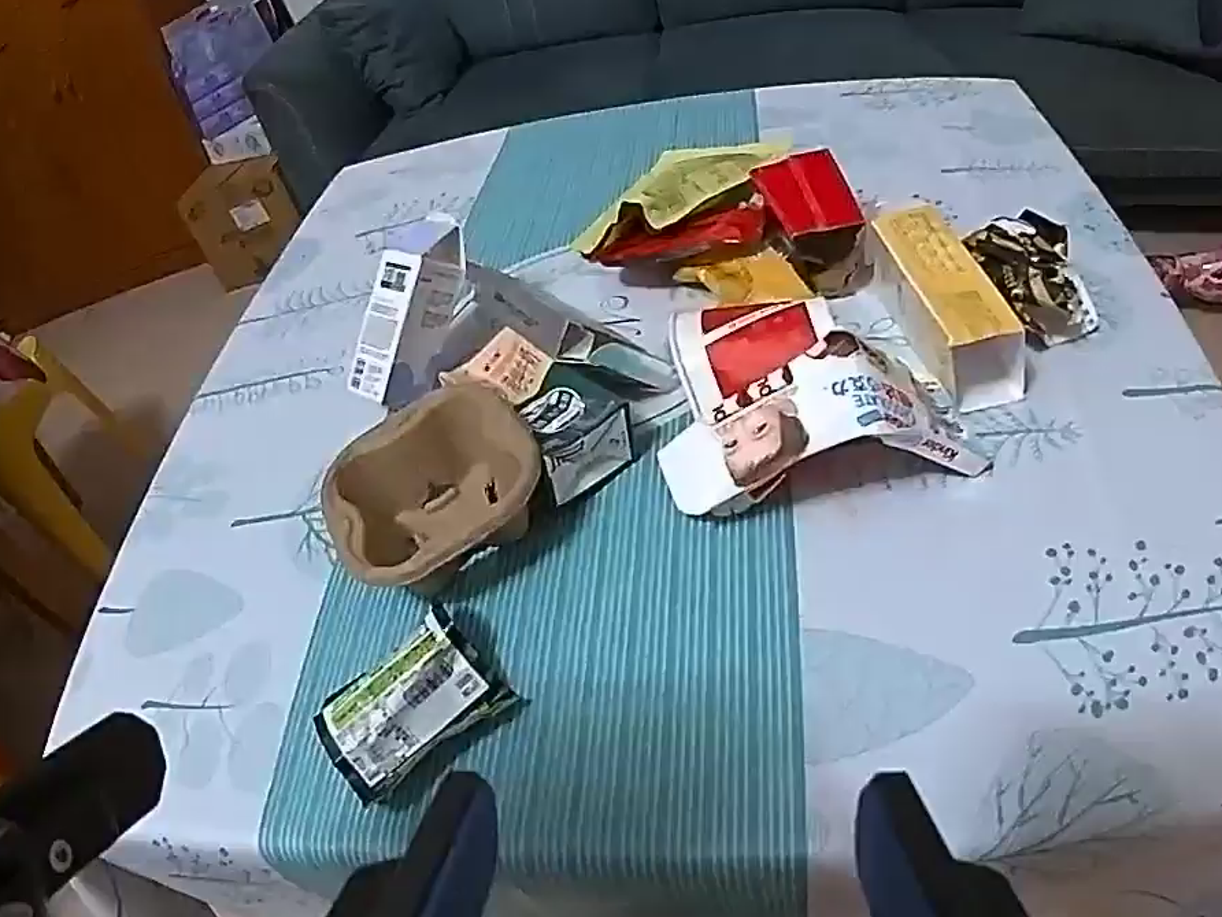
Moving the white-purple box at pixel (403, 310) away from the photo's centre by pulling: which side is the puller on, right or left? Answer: Left
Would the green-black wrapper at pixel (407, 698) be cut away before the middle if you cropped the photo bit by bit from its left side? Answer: Yes
